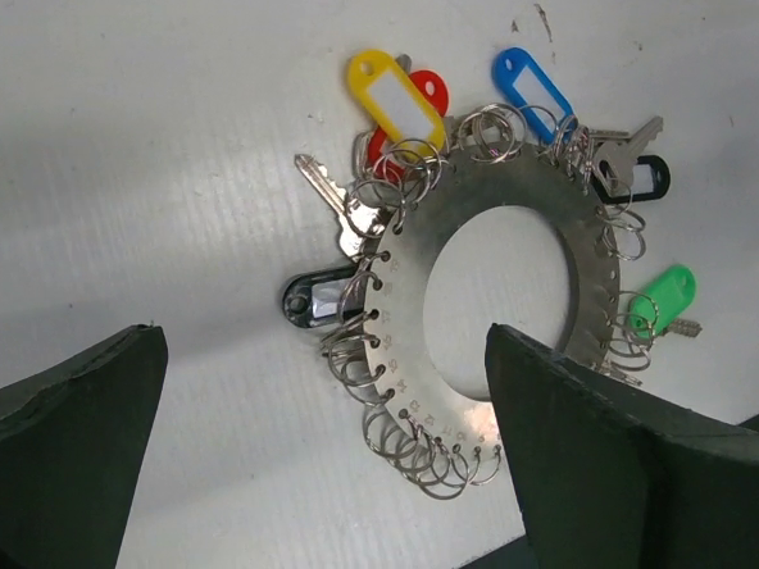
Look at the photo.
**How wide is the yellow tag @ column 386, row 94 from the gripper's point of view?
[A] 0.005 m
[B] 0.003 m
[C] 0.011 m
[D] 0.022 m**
D

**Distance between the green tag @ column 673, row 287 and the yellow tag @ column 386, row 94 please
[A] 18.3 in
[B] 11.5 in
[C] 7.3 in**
C

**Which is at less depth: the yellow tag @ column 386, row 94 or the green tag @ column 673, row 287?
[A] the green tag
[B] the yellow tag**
B

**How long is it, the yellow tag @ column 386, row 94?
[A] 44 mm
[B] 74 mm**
A

